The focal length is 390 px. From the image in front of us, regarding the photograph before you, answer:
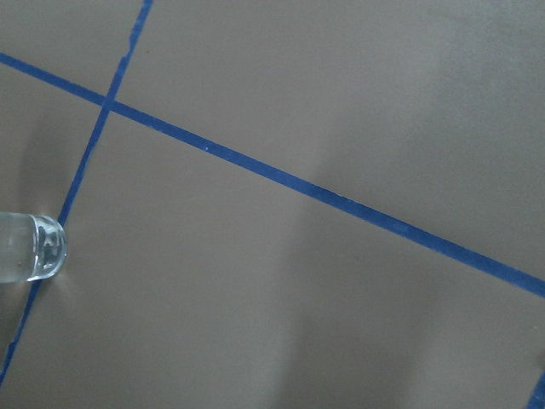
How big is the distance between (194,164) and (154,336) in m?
0.150

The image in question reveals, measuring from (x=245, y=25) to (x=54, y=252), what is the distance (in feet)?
0.863

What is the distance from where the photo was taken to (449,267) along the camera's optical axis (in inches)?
10.69

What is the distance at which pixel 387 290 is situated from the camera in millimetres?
283

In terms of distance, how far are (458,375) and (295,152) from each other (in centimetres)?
19.4

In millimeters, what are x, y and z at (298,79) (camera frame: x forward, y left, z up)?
(312, -20, 98)

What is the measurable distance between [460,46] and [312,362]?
253mm

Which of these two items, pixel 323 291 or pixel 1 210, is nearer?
pixel 323 291

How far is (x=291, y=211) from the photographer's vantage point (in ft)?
1.008

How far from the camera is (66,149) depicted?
0.377 metres

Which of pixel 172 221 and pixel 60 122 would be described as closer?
pixel 172 221

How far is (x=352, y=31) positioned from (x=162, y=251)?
0.237 meters

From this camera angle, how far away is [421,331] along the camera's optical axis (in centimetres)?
27.4

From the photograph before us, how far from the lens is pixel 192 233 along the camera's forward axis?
33.2cm

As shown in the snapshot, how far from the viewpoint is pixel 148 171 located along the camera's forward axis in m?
0.348

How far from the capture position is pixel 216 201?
327 millimetres

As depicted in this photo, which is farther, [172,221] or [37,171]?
[37,171]

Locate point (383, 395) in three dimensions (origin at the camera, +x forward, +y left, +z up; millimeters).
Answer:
(279, -78, -137)

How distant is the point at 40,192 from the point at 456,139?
37.3cm

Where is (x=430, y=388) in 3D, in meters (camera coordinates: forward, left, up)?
(0.270, -0.108, -0.128)

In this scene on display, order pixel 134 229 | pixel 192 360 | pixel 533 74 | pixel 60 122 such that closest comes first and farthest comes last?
pixel 533 74 < pixel 192 360 < pixel 134 229 < pixel 60 122

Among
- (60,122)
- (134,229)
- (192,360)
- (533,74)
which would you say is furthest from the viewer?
(60,122)

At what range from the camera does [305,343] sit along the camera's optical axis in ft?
0.978
